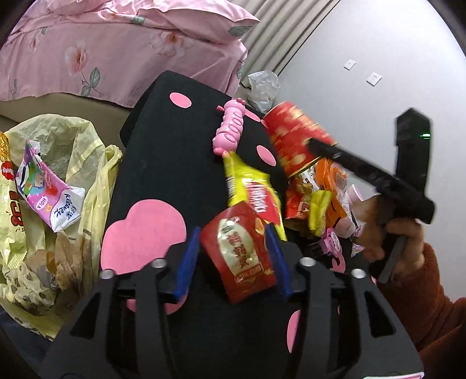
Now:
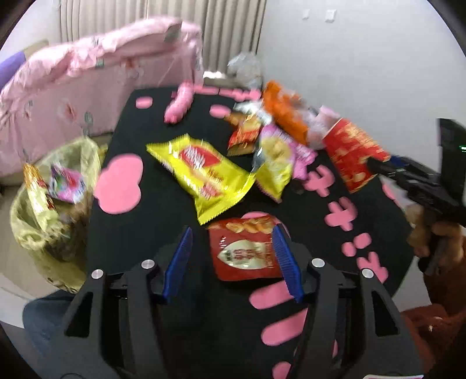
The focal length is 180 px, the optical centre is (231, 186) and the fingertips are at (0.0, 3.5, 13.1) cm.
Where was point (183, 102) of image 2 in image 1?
[238, 131]
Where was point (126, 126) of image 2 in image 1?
[154, 127]
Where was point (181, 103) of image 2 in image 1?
[236, 132]
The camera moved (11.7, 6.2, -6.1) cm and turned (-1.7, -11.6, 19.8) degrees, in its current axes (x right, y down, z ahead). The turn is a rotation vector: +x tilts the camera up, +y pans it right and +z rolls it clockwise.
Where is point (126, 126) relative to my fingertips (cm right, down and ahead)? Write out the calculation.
Match in image 1: (154, 127)
Lens distortion: too large to triangulate
Depth by eye ≈ 25.9 cm
Right of the camera ≈ -18.1 cm
Down from the camera ≈ -10.4 cm
Offset = (right, down, depth) - fingertips = (-18.1, -10.4, 25.9) - (0.0, 3.5, 13.1) = (-18.1, -13.9, 12.8) cm
If I closed now, would that point be between the fingertips? no
